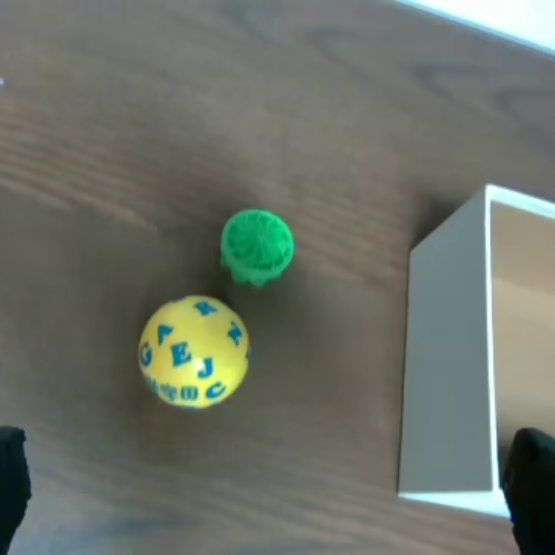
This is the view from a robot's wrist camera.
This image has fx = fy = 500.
Sweeping your gaze down the frame from its upper edge, which would you notice first, the ball or the green round toy?
the green round toy
Suppose the image is mirrored top-to-bottom; is the green round toy then positioned higher in it than the ball?
no
